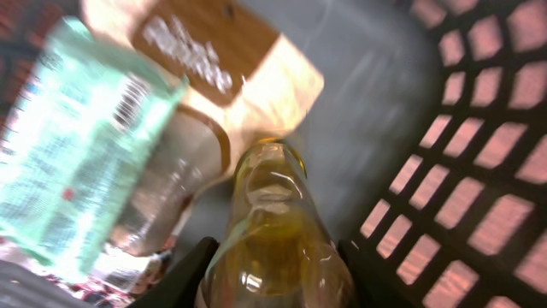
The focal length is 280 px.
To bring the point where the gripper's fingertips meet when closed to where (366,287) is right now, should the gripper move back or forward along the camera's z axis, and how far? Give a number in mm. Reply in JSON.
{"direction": "back", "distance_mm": 34}

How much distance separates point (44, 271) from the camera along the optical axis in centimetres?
17.4

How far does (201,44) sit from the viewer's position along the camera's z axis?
156 millimetres

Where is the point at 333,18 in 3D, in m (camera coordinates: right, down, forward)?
(0.039, -0.091, 0.185)

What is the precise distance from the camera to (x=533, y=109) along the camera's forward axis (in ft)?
0.414

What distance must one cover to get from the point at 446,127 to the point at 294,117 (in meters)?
0.095

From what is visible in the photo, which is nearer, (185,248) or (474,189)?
(474,189)

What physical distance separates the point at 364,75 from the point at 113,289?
226mm

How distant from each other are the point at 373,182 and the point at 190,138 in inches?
5.23

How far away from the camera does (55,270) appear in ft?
0.485

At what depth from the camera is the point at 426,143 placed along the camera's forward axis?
0.594 ft

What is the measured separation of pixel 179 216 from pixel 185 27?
0.381 feet

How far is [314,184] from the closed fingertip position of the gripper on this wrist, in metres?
0.117

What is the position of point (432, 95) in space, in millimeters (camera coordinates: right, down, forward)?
(108, -41, 189)

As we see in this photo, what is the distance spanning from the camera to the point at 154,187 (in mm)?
161

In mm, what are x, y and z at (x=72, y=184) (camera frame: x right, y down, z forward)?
(-108, 16, 146)

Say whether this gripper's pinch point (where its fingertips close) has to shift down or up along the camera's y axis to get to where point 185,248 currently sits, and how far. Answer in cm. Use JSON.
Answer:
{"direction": "down", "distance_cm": 3.8}

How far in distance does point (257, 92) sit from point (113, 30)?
8.9 cm

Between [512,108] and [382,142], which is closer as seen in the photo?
[512,108]

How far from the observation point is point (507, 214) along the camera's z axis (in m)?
0.117

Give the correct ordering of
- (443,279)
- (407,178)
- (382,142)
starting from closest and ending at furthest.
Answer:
(443,279) → (407,178) → (382,142)

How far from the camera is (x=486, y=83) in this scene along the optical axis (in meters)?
0.151

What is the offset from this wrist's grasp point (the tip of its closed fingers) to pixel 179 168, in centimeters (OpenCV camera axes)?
(-5.4, -2.6, 6.4)

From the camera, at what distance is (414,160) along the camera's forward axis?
7.21 inches

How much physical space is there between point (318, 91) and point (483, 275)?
0.134 m

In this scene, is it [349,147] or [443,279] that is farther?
[349,147]

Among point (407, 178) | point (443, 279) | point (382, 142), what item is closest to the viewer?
point (443, 279)
